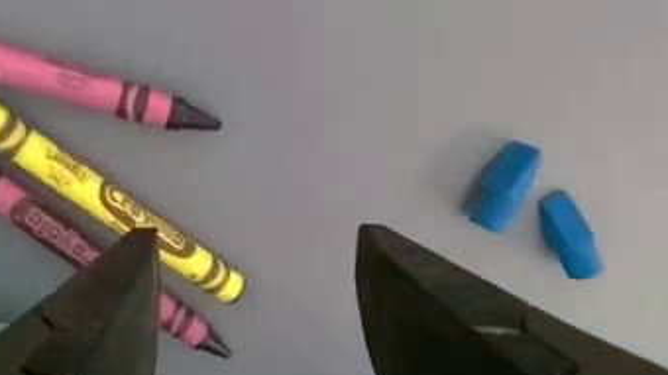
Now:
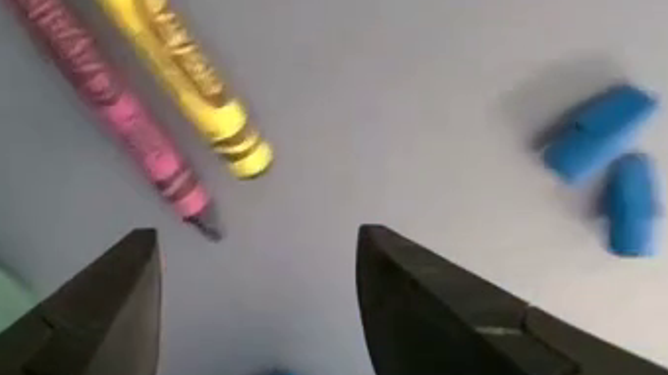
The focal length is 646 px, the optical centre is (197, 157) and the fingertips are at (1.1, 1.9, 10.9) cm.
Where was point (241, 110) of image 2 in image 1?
[207, 254]
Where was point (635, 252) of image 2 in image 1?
[588, 271]
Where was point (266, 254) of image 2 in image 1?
[274, 358]
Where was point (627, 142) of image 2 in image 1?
[527, 190]
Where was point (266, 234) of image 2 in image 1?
[268, 342]
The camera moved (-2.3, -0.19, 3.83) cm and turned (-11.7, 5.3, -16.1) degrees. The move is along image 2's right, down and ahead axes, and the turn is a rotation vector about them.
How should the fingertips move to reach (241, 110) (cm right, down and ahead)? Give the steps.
In image 1: (207, 254)
Lens distortion: small
Corrected for the turn = (207, 254) rotated by (11.7, -5.3, 16.1) degrees = (139, 114)
Shift in x = 139 − 241 = -102 px
Pixels from centre = 139 − 197 = -58 px
Depth = (focal length × move right − pixels from centre × move ahead) ÷ shift = (646 × (-2.3) − (-58) × 3.83) ÷ (-102) = (-1485.8 − (-222.14)) ÷ (-102) = -1263.66 ÷ (-102) = 12.4 cm
Right of the camera = (x − centre x) × depth ÷ focal length = (241 − 197) × 12.4 ÷ 646 = 0.8 cm
Down from the camera = (y − centre y) × depth ÷ focal length = (110 − 157) × 12.4 ÷ 646 = -0.9 cm
From the fingertips = (right, down, depth) − fingertips = (0.8, -0.9, 12.4) − (1.1, 1.9, 10.9) = (-0.3, -2.8, 1.5) cm
Would the fingertips close on that exact spot? no
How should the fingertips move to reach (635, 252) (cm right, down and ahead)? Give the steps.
In image 1: (588, 271)
Lens distortion: small
Corrected for the turn = (588, 271) rotated by (11.7, -5.3, 16.1) degrees = (476, 225)
Shift in x = 476 − 635 = -159 px
Pixels from centre = 476 − 197 = 279 px
Depth = (focal length × move right − pixels from centre × move ahead) ÷ shift = (646 × (-2.3) − 279 × 3.83) ÷ (-159) = (-1485.8 − 1068.57) ÷ (-159) = -2554.37 ÷ (-159) = 16.1 cm
Right of the camera ≈ 11.1 cm
Down from the camera ≈ 2.4 cm
From the fingertips = (right, down, depth) − fingertips = (11.1, 2.4, 16.1) − (1.1, 1.9, 10.9) = (10.0, 0.5, 5.2) cm
Would the fingertips close on that exact spot? no
